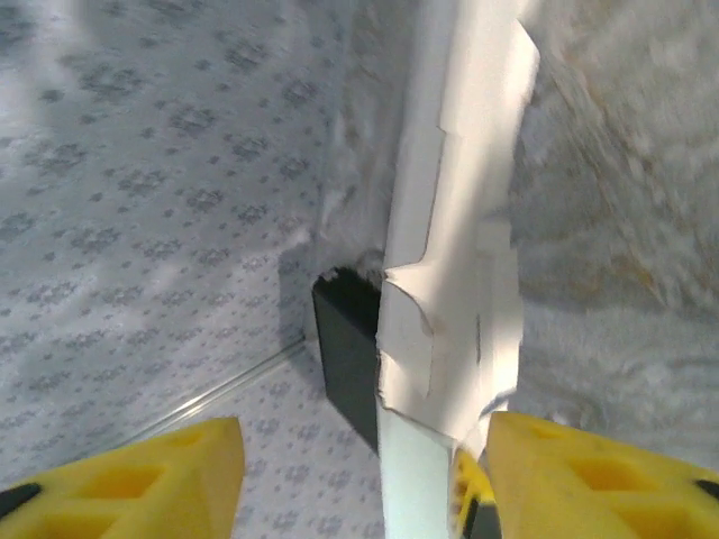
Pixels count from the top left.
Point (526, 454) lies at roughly 7.4 centimeters from the camera.
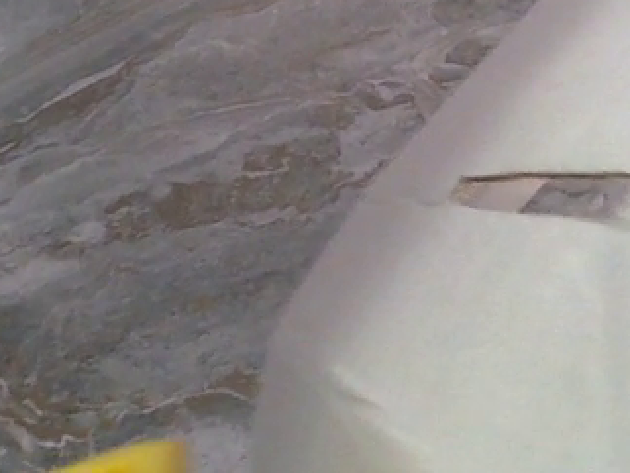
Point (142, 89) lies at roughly 40.1 centimeters from the camera.
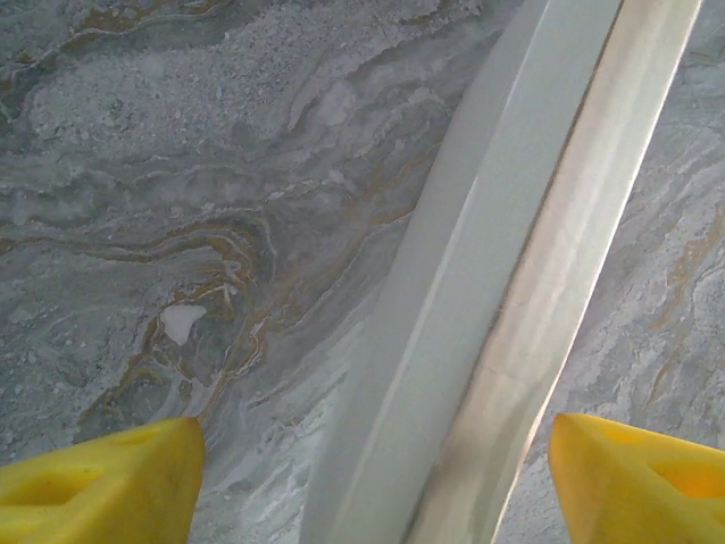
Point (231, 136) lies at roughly 22.3 centimeters from the camera.
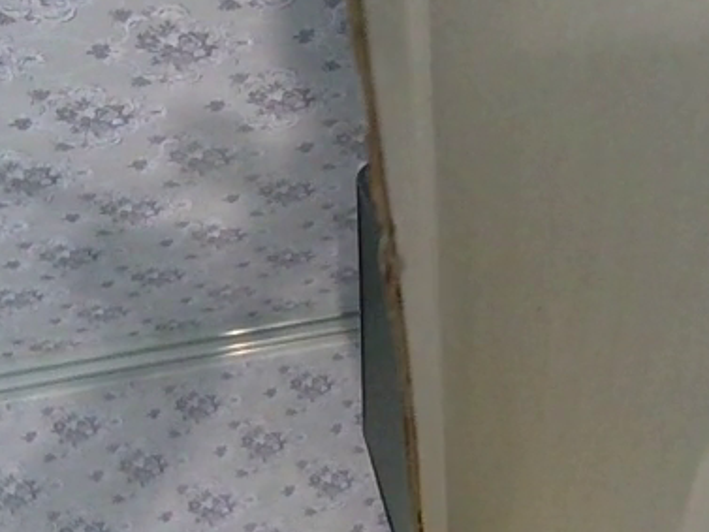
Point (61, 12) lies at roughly 46.3 centimeters from the camera.
